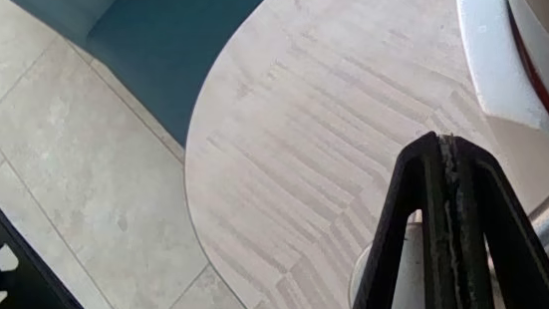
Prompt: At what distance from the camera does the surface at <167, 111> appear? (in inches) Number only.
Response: 39.5

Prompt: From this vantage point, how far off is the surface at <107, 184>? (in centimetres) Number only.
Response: 169.4

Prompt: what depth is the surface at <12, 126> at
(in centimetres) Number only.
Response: 197.8

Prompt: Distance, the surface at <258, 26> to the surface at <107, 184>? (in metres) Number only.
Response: 1.249

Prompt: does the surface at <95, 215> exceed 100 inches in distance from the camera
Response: no

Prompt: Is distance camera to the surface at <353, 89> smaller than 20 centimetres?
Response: no

